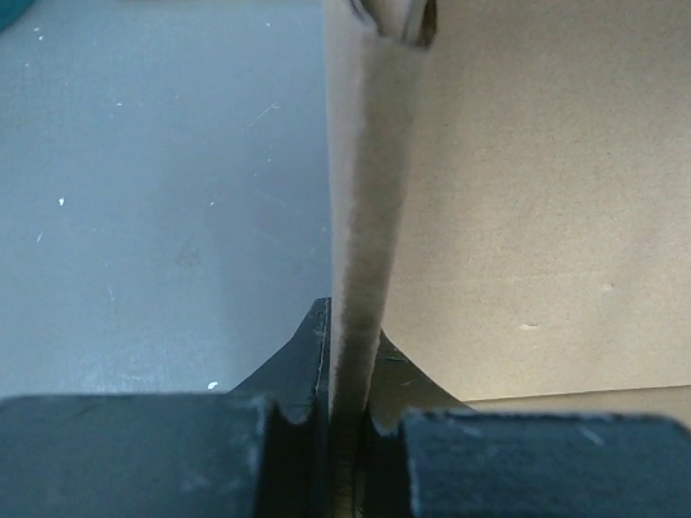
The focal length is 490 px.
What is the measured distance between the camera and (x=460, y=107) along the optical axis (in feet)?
0.34

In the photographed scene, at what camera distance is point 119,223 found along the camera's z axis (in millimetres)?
214

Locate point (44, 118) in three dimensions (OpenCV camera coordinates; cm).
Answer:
(-14.0, -6.5, 22.2)

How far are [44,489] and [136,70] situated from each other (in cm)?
23.6

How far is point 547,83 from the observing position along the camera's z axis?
0.10 meters

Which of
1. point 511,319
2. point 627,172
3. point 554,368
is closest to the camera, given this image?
point 627,172

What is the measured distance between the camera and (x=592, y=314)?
0.537 ft

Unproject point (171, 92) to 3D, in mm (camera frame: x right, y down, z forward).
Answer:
(-82, -78, 226)

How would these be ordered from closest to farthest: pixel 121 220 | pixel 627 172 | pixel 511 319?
pixel 627 172 → pixel 511 319 → pixel 121 220

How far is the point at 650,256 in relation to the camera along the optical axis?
144 mm

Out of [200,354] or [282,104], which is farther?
[282,104]

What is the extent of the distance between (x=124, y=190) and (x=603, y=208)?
7.48 inches

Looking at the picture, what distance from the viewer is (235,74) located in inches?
8.98

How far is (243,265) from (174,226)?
0.04 metres

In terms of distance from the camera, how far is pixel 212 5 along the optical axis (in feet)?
0.77

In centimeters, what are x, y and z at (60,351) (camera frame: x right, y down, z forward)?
(-12.0, 3.9, 20.4)

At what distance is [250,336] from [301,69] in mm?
126

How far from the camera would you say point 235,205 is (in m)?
0.22

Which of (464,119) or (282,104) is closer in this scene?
(464,119)

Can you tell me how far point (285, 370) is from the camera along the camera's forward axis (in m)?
0.09

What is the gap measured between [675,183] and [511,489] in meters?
0.12
